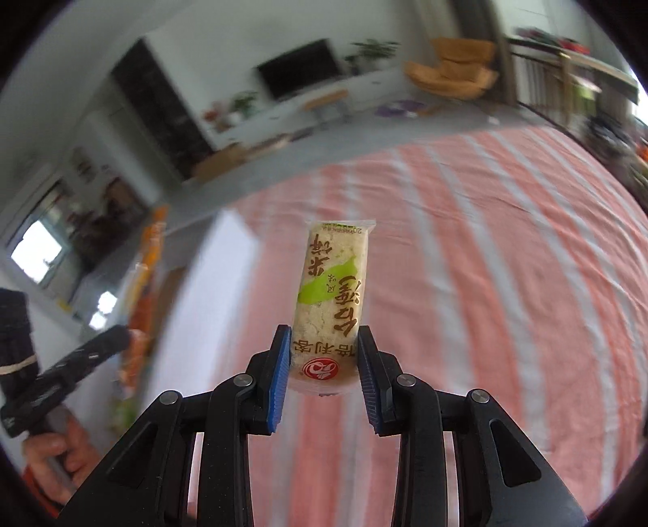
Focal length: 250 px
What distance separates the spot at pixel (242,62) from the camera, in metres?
Close to 2.00m.

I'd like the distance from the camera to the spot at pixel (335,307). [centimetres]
Its depth is about 12cm.

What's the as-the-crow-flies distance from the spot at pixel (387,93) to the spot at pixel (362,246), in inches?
Estimated: 109in.

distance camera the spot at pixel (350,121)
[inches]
It's 87in away.

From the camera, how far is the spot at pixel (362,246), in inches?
About 5in.

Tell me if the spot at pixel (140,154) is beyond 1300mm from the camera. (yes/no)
Yes

